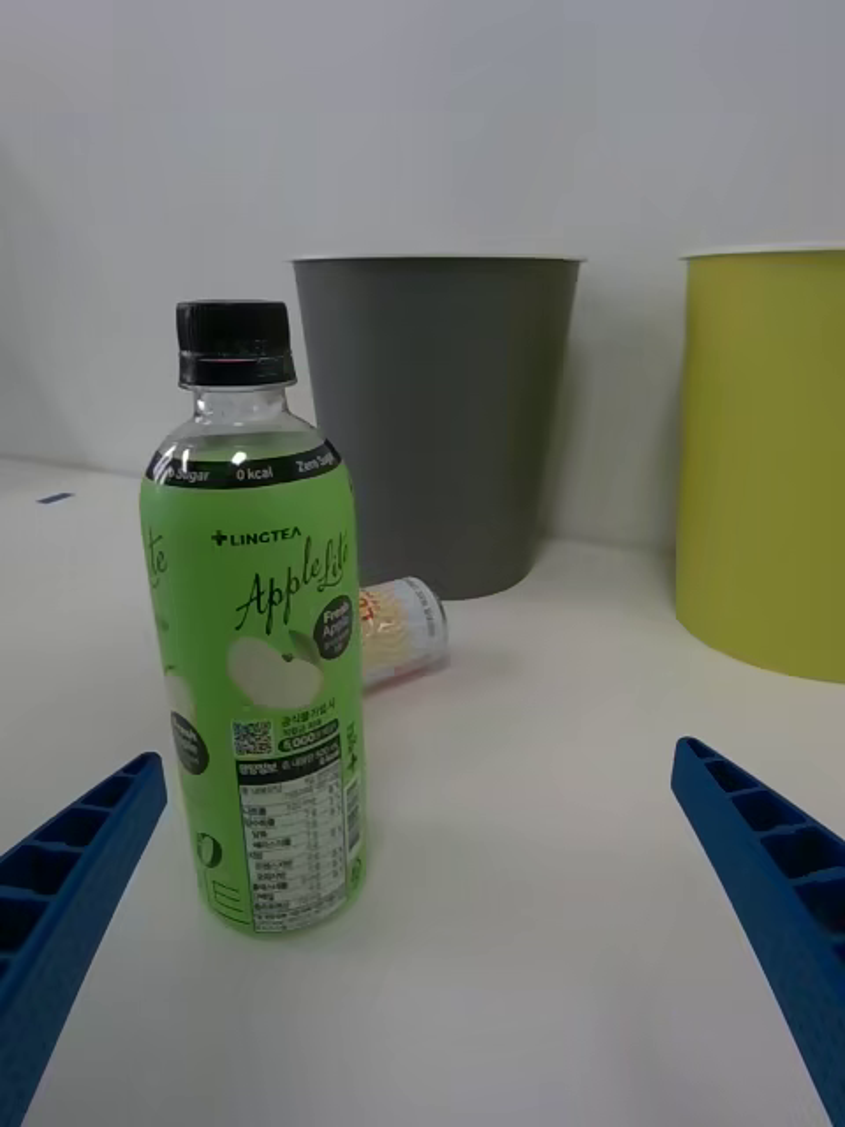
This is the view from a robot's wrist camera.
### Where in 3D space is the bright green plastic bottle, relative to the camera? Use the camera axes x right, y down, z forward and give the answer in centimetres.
-4.4, -0.7, 18.1

